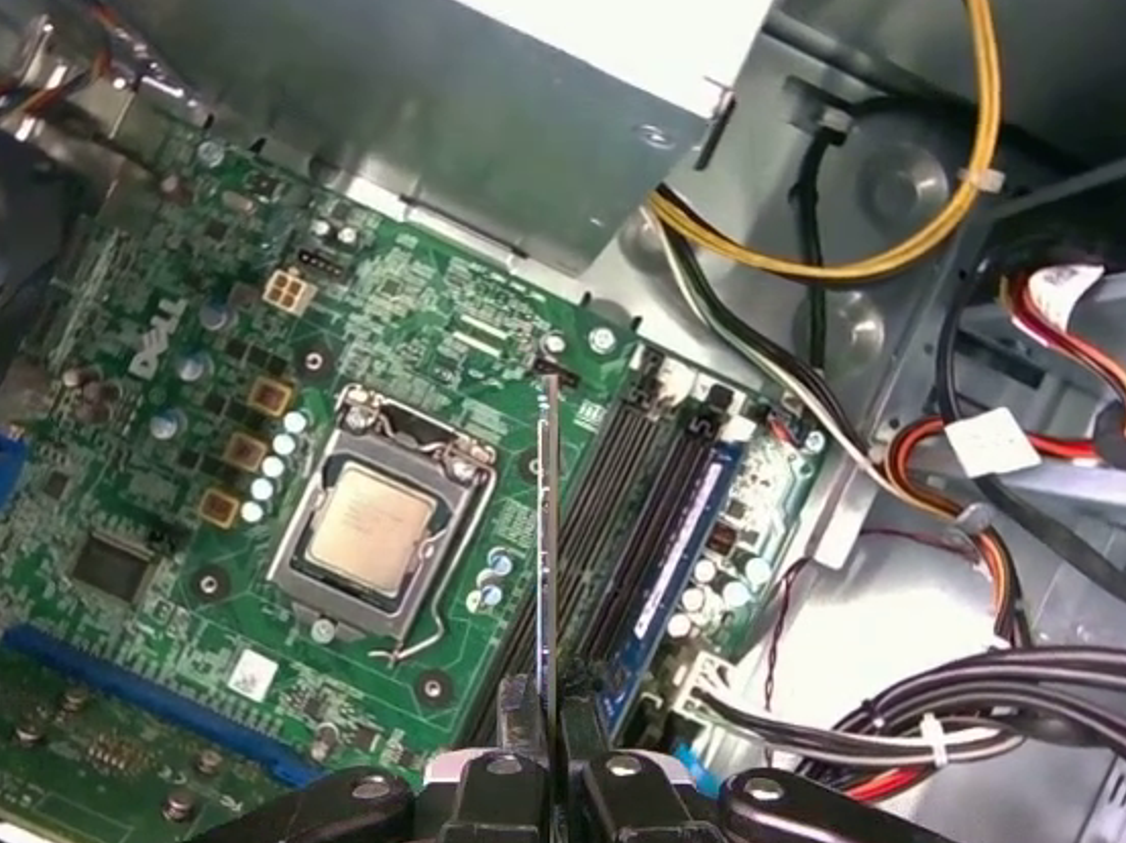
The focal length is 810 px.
Question: Camera stays still; the motherboard at column 249, row 579 moves. Right or left to be horizontally centred?
Answer: Right

Question: Based on the photo, is the CPU socket too wide to grip with fingers that open to 3 cm? Yes or no?
Answer: Yes

Question: i want the CPU socket at column 400, row 487 where the motherboard at column 249, row 579 is. how far left/right, up/down and forward/back in camera terms?
Answer: Left by 4.7 cm, down by 2.9 cm, forward by 0.5 cm

